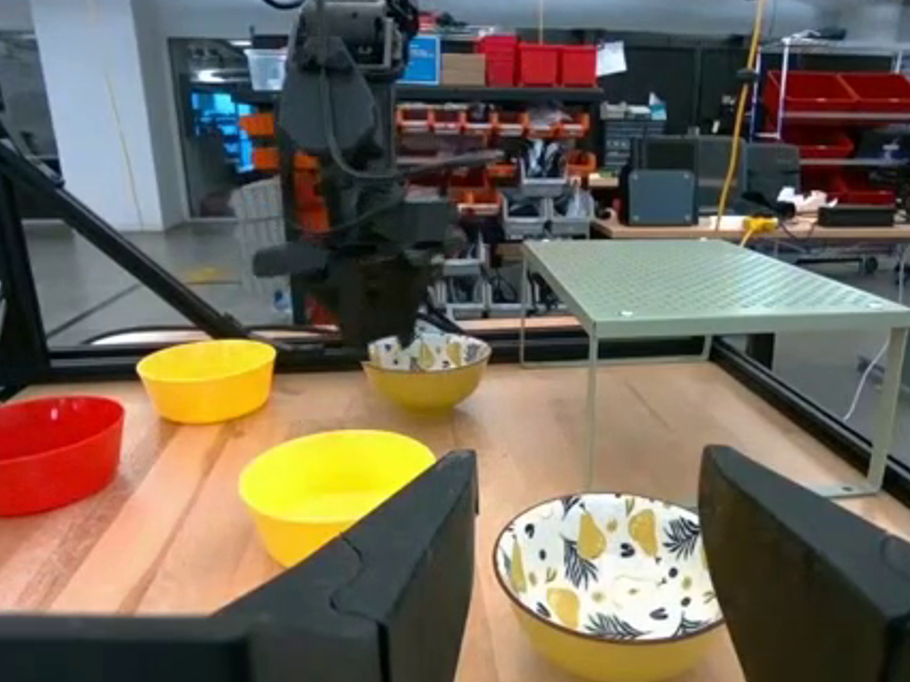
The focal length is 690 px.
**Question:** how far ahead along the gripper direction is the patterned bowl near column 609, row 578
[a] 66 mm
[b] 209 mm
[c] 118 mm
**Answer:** b

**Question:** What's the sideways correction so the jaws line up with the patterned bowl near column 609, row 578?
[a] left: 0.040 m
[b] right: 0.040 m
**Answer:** b

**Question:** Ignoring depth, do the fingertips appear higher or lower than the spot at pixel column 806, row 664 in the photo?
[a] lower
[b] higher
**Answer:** b

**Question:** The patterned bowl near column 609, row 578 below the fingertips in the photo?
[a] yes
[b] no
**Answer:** a

